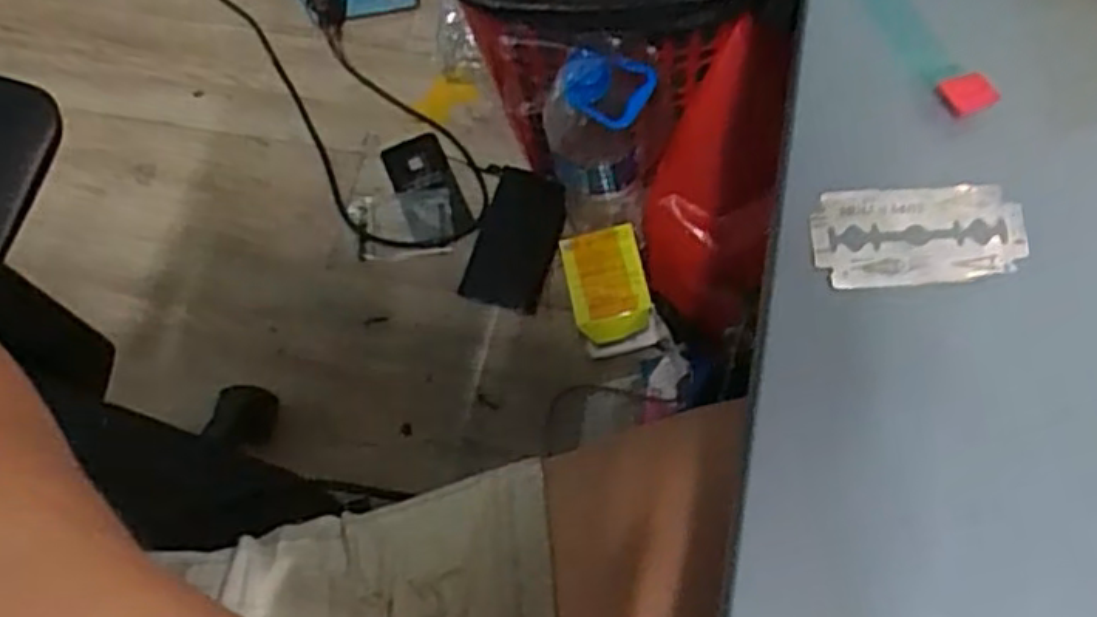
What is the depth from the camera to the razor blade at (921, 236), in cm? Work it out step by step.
Edge pixels: (810, 242), (1026, 228)
Real span across the view ≈ 4.4 cm
Span in the image = √((1026 - 810)² + (242 - 228)²) = 216 px
Focal length ≈ 910 px
Distance from the camera = focal length × real span / span in the image = 910 × 4.4 / 216 = 18.5 cm
